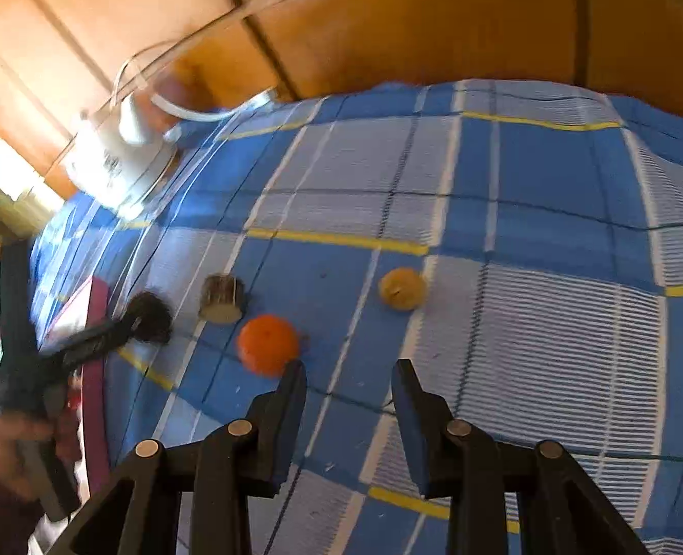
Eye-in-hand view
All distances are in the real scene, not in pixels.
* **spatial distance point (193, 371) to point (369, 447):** 15.4 centimetres
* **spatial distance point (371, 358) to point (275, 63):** 40.4 centimetres
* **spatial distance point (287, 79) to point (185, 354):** 37.7 centimetres
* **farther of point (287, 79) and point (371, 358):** point (287, 79)
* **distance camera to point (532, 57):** 23.4 centimetres
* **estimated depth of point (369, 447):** 16.1 centimetres
